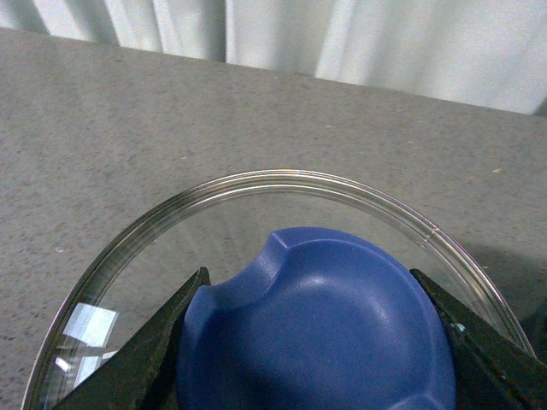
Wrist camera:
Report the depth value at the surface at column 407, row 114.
around 42.4 cm
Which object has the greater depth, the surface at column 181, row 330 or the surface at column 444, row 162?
the surface at column 444, row 162
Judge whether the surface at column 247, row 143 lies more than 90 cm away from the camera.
no
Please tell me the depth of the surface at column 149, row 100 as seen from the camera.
around 43.5 cm
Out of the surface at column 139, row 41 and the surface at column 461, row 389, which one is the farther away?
the surface at column 139, row 41
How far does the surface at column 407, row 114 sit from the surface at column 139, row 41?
around 39.2 cm
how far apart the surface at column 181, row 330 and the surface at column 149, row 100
around 41.9 cm
